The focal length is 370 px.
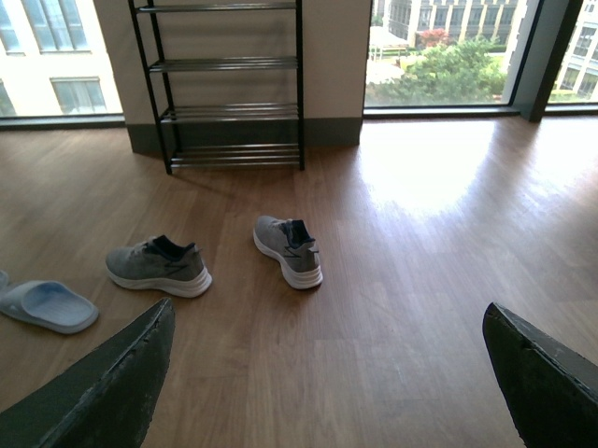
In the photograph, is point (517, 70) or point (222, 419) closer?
point (222, 419)

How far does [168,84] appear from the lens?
1.433 m

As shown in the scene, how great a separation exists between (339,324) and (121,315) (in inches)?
17.68

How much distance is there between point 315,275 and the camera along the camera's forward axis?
2.735 ft

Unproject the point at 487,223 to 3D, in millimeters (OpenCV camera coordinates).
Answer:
(533, -14, 1050)

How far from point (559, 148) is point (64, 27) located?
7.277ft

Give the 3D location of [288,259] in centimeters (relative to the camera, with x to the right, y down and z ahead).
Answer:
(-2.5, 7.1, 83.3)

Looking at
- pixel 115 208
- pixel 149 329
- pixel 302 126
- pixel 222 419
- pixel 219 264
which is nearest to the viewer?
pixel 149 329

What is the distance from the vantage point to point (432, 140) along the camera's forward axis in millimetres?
1582

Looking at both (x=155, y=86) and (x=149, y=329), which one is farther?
(x=155, y=86)

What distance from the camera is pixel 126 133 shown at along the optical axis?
1.759 metres

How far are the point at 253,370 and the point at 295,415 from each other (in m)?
0.113

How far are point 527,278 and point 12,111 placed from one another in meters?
2.335

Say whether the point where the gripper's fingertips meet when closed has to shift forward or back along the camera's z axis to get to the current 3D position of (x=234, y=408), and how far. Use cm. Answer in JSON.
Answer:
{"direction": "forward", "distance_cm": 50.3}

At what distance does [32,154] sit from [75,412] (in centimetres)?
185.3

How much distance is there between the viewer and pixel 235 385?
637 mm

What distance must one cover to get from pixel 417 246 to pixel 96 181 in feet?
3.607

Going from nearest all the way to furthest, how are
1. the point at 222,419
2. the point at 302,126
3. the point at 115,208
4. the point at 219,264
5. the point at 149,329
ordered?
the point at 149,329, the point at 222,419, the point at 219,264, the point at 115,208, the point at 302,126

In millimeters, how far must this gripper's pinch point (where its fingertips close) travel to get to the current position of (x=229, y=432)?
567

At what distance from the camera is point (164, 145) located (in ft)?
4.780

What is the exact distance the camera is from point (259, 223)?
3.052ft

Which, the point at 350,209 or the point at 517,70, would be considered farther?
the point at 517,70

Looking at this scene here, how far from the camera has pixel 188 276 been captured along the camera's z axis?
0.813m

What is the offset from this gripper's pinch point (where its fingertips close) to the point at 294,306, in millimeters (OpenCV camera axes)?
(-17, 143, 688)

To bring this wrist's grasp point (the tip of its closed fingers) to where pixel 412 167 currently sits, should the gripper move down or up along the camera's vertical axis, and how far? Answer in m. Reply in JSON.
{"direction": "up", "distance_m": 0.246}

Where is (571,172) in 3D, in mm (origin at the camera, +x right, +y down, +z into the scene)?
(974, -201, 1319)

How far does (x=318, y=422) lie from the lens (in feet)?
1.915
